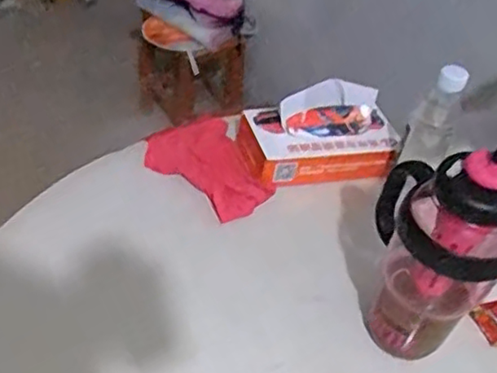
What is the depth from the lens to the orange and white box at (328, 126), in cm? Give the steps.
Edge pixels: (236, 139), (390, 125)
Real size across the line of sight: about 21.0 cm
Apparent size = sqrt((390 - 236)^2 + (139 - 125)^2) = 155 px
Focal length: about 630 px
Distance = focal length * real size / apparent size = 630 * 21.0 / 155 = 85.4 cm
